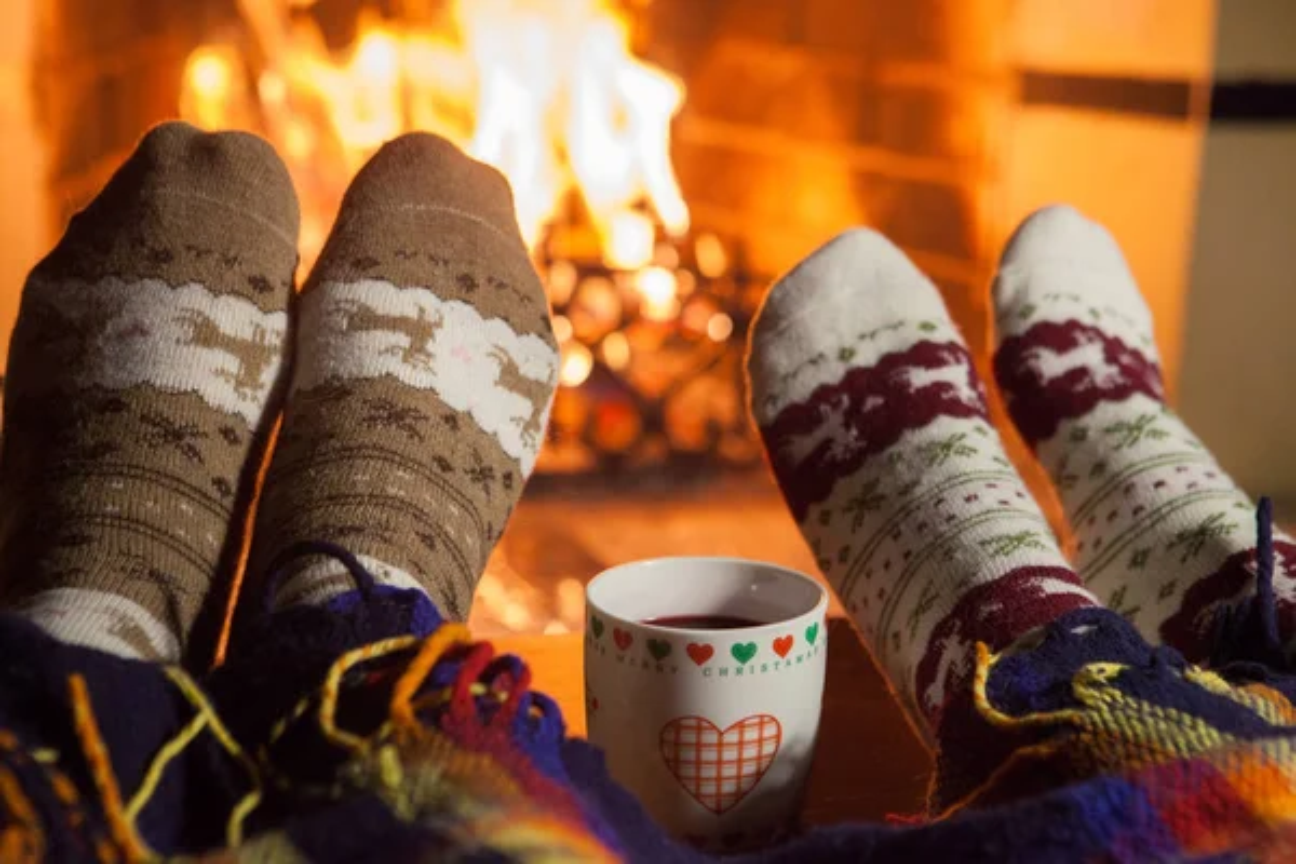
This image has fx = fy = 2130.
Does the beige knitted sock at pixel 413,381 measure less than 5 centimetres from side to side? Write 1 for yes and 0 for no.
0
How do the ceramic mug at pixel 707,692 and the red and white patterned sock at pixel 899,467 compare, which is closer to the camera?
The ceramic mug, by the look of it.
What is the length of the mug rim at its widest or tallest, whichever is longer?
It's 7.9 centimetres long.
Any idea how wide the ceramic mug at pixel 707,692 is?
7.7 centimetres wide.
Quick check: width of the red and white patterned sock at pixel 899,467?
The red and white patterned sock at pixel 899,467: about 9.6 centimetres.
